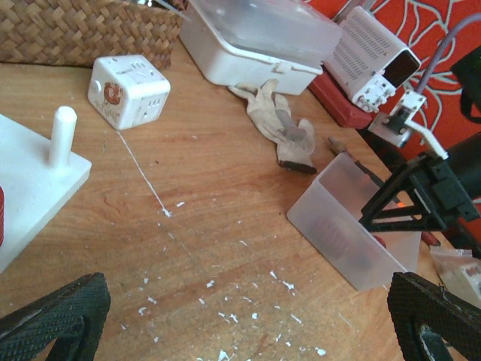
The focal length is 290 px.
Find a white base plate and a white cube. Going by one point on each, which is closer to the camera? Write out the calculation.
White base plate: at (37, 189), depth ≈ 21.7 cm
White cube: at (129, 92), depth ≈ 27.8 cm
Compare the depths: 21.7 < 27.8
Closer: white base plate
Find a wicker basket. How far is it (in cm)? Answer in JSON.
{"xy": [42, 31], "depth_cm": 28.0}
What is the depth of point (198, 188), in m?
0.32
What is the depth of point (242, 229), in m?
0.32
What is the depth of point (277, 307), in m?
0.28
